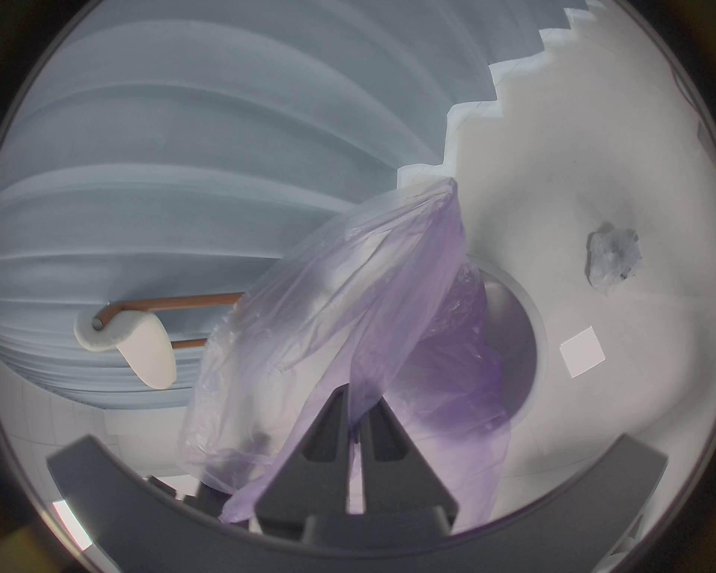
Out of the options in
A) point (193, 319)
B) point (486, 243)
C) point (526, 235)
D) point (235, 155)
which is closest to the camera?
point (235, 155)

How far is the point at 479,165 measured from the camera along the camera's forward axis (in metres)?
0.33

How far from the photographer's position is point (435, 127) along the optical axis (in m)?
0.30

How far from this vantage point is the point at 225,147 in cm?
22.2

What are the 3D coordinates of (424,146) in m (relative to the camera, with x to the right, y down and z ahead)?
(0.139, -0.291, 0.332)

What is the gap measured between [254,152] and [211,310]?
1.780 ft

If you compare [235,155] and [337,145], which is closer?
[235,155]

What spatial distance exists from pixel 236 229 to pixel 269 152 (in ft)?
0.60

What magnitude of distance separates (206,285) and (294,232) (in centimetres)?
29.2

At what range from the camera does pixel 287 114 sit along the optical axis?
25.8 centimetres

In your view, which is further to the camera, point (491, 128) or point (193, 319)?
point (193, 319)

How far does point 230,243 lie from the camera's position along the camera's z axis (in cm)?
36.3

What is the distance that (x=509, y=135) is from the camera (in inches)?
10.58

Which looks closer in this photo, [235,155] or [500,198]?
[235,155]

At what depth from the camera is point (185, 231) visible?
0.979 feet

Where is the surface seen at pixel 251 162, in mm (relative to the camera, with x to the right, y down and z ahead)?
(-171, -203, 255)

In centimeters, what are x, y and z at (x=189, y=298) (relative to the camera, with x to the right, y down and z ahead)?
(-36.4, 2.4, 33.6)

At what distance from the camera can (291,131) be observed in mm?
275

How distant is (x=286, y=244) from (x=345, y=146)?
0.26m

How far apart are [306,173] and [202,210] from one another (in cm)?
22.9

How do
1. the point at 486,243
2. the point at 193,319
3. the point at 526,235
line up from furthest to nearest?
the point at 193,319 → the point at 486,243 → the point at 526,235

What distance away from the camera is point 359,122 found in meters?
0.29

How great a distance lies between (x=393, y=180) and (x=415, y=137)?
0.14 m
